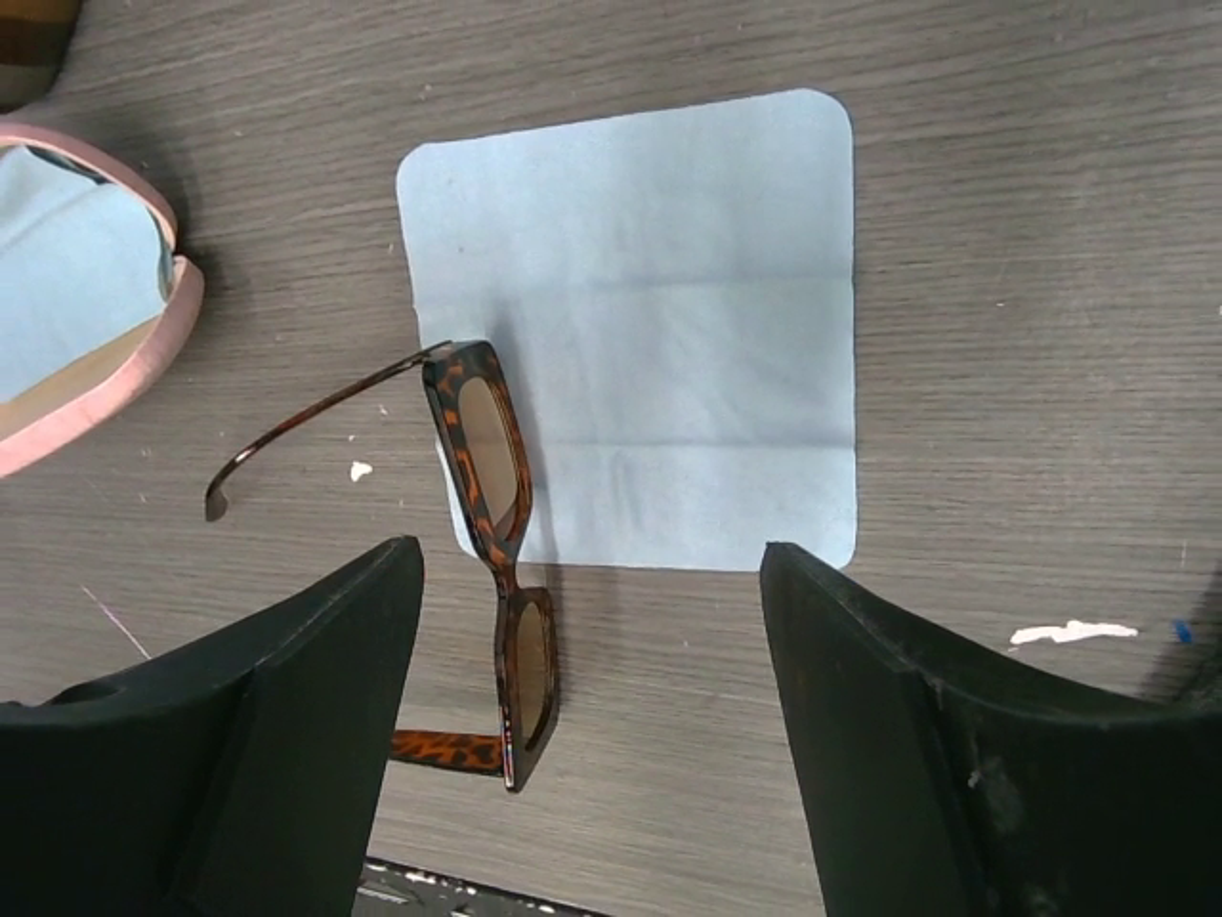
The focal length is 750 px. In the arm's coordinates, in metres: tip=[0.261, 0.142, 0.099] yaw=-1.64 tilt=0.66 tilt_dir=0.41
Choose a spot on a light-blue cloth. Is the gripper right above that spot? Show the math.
Light-blue cloth: pixel (652, 266)
Spot straight below the gripper: (692, 446)
Gap right in the picture: about -0.013 m
Gap up in the picture: about 0.053 m
Picture right, in the arm's axes = (cos(yaw), sin(yaw)) = (cos(-1.64), sin(-1.64)) = (-0.069, -0.998)
Picture up, in the arm's axes = (-sin(yaw), cos(yaw)) = (0.998, -0.069)
Move = gap right * picture right + gap up * picture up = -0.013 * (-0.069, -0.998) + 0.053 * (0.998, -0.069) = (0.054, 0.009) m
Goal = tip + move = (0.261, 0.142) + (0.054, 0.009) = (0.315, 0.151) m
Distance to move = sqrt(0.054^2 + 0.009^2) = 0.055 m
Lined up (within 0.02 m)? 0.055 >= 0.02, so no
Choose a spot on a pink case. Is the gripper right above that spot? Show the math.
Pink case: pixel (27, 444)
Spot straight below the gripper: (692, 446)
Gap right in the picture: about -0.217 m
Gap up in the picture: about -0.005 m
Picture right, in the arm's axes = (cos(yaw), sin(yaw)) = (cos(-1.64), sin(-1.64)) = (-0.069, -0.998)
Picture up, in the arm's axes = (-sin(yaw), cos(yaw)) = (0.998, -0.069)
Move = gap right * picture right + gap up * picture up = -0.217 * (-0.069, -0.998) + (-0.005) * (0.998, -0.069) = (0.010, 0.217) m
Goal = tip + move = (0.261, 0.142) + (0.010, 0.217) = (0.271, 0.359) m
Distance to move = sqrt(0.010^2 + 0.217^2) = 0.217 m
Lined up (within 0.02 m)? 0.217 >= 0.02, so no
